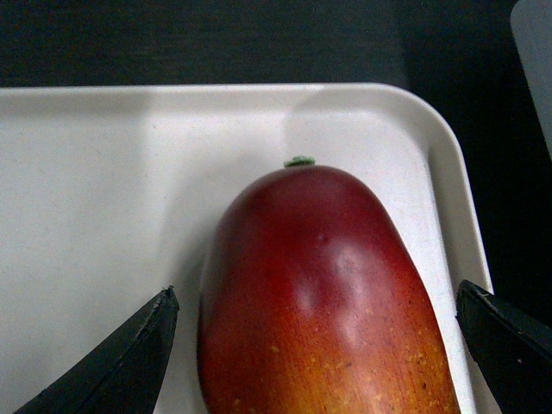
(1) In terms of distance to the camera, which is greater: the spot at pixel column 533, row 260 or the spot at pixel column 266, row 293? Return JSON.
Solution: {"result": "spot at pixel column 533, row 260"}
(2) In terms of distance to the camera, which is greater: the spot at pixel column 283, row 301 or the spot at pixel column 203, row 129? Return JSON.
Solution: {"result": "spot at pixel column 203, row 129"}
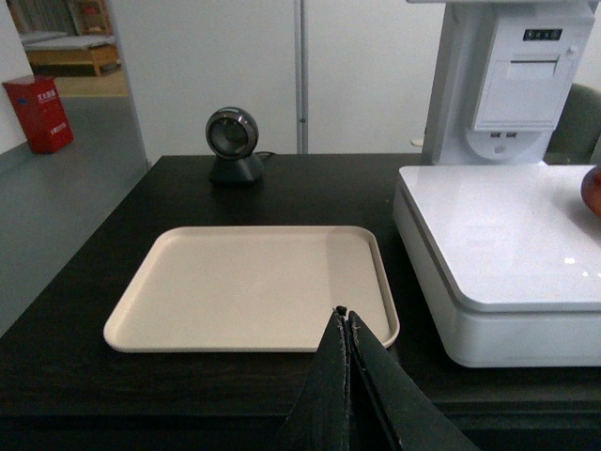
(3) In terms of distance to the camera, which is greater: the spot at pixel column 402, row 183 or the spot at pixel column 495, row 412? Return JSON.
Solution: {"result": "spot at pixel column 402, row 183"}
(4) In terms of distance to the camera, which is greater: the spot at pixel column 169, row 171 or the spot at pixel column 479, row 42? Return JSON.
Solution: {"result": "spot at pixel column 169, row 171"}
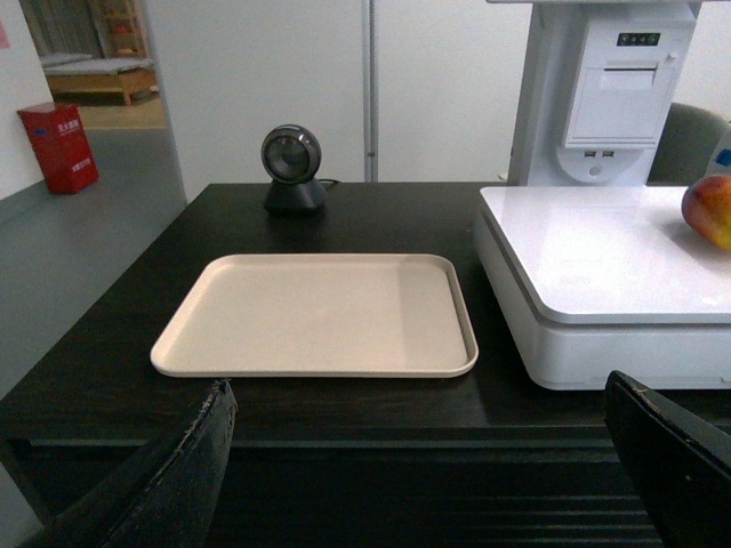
(5) In terms of distance to the camera, which is greater: the spot at pixel column 506, row 320 or the spot at pixel column 332, row 486? Return JSON.
Solution: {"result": "spot at pixel column 506, row 320"}
(6) In terms of distance to the camera, which is greater: the spot at pixel column 337, row 517 or the spot at pixel column 474, row 329? Return JSON.
Solution: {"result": "spot at pixel column 474, row 329"}
